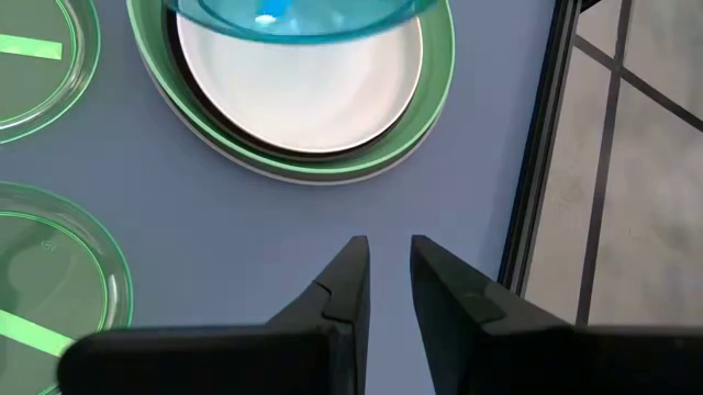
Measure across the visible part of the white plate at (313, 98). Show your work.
Actual size ≈ 16.8 cm
Opposite edges: (199, 83), (415, 86)
Apparent size = √((415 - 199)² + (86 - 83)²) = 216 px
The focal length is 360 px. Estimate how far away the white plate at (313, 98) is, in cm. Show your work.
Distance = focal length · actual size / apparent size = 360 · 16.8 / 216 = 28.0 cm
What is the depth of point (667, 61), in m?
2.037
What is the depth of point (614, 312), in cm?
171.5
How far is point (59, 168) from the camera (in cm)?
23.6
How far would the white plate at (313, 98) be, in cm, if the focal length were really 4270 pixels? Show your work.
Distance = focal length · actual size / apparent size = 4270 · 16.8 / 216 = 332.1 cm
